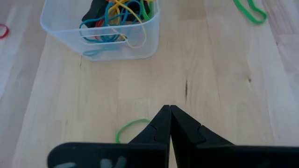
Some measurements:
**If I'm looking through this camera, how far away is the surface at (286, 58)?**
21.4cm

**The bin at (100, 27): more than 9.7cm from the lens or not? Return a boolean.**
true

**So how far away from us is the surface at (170, 81) in this picture?**
21.8cm

**How much greater is the camera distance to the surface at (165, 37) than to the surface at (277, 103)?**
5.0cm

**what depth is the surface at (94, 75) at**
23.4cm

**What's the range from the camera to the surface at (256, 10)?**
24.6cm

**How far back from the lens is the surface at (106, 55)?**
23.2cm

**Now find how far the bin at (100, 27) is from the surface at (106, 55).**
7.4cm

